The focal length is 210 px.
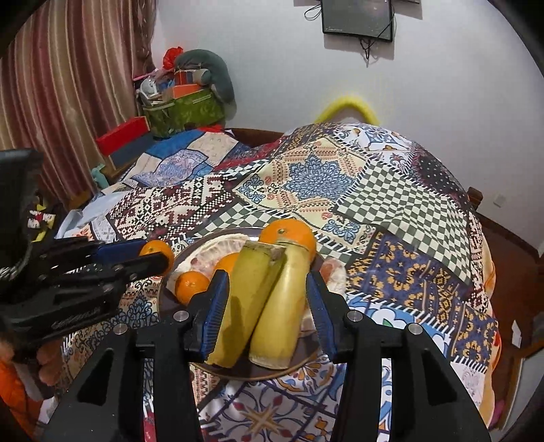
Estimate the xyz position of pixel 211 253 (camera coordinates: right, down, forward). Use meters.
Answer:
(-0.063, 0.033, 0.240)

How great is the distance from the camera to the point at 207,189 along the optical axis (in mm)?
350

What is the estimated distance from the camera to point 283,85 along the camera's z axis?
1185 mm

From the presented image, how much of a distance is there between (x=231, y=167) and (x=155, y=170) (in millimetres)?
503

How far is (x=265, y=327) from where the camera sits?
15.0cm

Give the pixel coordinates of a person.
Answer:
(44, 367)

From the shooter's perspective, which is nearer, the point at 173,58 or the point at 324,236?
the point at 324,236

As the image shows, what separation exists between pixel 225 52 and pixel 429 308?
175.4 centimetres

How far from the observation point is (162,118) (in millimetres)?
1291

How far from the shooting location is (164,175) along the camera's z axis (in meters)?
0.761

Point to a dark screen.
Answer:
(357, 16)

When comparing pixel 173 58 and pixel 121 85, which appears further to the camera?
pixel 173 58

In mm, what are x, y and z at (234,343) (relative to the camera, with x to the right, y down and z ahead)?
(-24, 89, 140)

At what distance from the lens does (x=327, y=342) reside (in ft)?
0.237

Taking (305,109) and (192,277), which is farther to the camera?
(305,109)

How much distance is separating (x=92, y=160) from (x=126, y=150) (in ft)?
2.669

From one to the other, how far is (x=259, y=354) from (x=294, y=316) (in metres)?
0.042

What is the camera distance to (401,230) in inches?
10.56

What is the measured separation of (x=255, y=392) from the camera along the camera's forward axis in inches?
5.67
